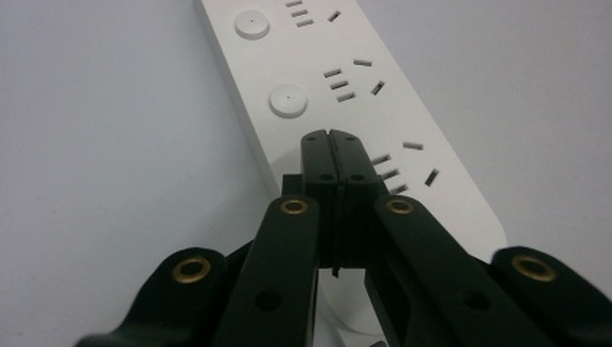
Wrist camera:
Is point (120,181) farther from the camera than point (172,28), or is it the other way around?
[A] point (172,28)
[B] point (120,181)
A
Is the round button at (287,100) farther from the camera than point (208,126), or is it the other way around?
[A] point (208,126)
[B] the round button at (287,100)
A
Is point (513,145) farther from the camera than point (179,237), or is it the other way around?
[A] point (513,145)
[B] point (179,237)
A
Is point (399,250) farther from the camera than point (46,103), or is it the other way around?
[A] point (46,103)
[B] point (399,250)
A
